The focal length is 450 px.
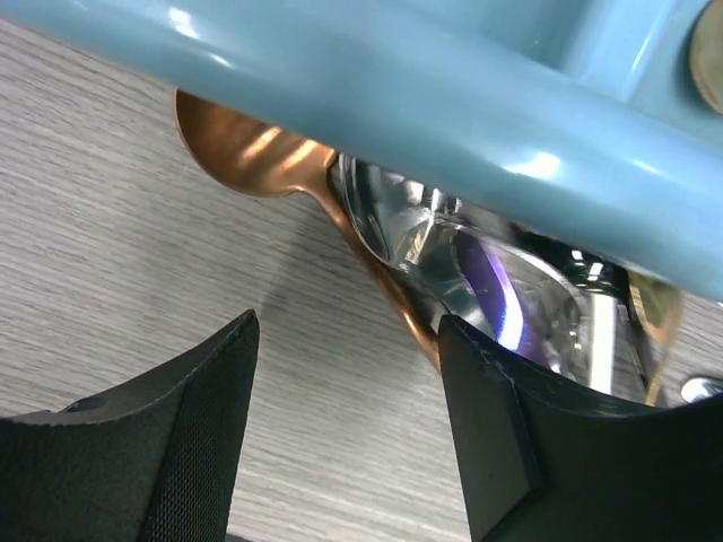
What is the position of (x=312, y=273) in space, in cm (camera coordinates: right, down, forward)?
(-1.7, 0.0, 15.4)

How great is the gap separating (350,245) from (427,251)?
2.6 centimetres

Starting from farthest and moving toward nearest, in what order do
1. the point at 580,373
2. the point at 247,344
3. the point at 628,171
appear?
the point at 580,373, the point at 247,344, the point at 628,171

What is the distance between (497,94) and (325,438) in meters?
0.144

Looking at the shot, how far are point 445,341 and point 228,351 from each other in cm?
6.6

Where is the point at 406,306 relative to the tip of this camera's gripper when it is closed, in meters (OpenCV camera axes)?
(0.019, -0.007, 0.008)

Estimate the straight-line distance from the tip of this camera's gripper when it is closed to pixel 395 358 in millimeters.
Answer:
25

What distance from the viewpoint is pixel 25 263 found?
0.144 metres

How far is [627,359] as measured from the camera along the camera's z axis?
0.168 meters

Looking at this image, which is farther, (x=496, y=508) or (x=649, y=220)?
(x=496, y=508)

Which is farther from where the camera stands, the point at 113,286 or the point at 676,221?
the point at 113,286

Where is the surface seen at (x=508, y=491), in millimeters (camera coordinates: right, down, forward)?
(29, 43, 87)

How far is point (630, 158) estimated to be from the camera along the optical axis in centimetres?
6.3

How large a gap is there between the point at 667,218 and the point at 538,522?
0.178 feet

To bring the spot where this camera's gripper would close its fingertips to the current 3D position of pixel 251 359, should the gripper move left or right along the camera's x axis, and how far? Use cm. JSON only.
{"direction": "left", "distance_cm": 3.2}

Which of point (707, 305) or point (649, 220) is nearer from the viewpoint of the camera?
point (649, 220)

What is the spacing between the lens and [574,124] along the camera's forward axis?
61 millimetres

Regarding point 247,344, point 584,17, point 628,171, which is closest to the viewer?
point 628,171

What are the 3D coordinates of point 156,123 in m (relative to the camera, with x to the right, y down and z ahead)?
(-0.065, -0.047, 0.138)

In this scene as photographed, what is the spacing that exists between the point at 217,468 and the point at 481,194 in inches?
3.49

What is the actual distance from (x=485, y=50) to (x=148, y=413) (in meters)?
0.075

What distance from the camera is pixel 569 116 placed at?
0.200ft

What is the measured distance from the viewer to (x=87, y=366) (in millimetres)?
154

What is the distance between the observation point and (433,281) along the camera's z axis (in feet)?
0.480

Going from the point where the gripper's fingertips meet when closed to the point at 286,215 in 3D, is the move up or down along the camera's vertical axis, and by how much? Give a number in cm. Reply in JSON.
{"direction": "up", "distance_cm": 3.8}

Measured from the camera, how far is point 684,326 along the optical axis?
173 millimetres

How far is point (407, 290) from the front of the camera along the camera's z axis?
157 mm
